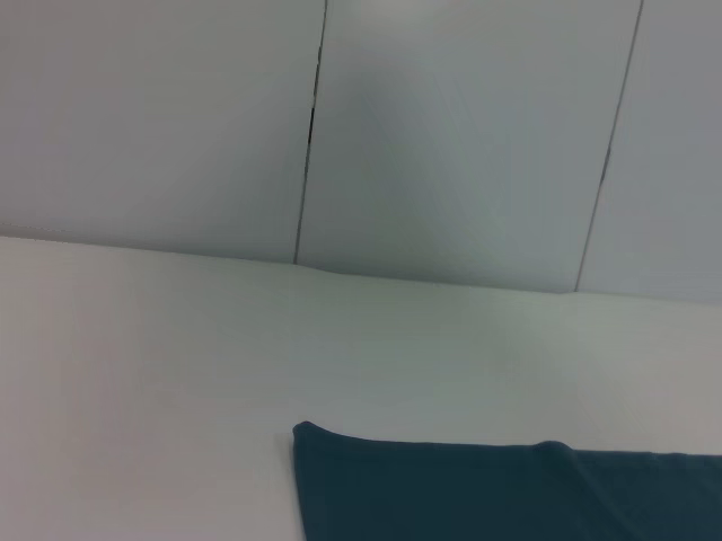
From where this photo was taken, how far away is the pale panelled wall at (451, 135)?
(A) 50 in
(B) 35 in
(B)
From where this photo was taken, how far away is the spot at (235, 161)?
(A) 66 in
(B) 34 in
(B)
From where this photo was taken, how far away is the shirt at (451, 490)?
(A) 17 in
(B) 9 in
(A)
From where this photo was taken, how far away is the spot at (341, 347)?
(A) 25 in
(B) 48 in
(A)
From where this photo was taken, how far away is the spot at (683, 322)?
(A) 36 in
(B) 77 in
(A)
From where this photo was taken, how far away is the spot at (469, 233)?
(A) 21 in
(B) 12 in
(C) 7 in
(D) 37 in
(D)
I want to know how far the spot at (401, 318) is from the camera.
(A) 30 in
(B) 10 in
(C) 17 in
(A)
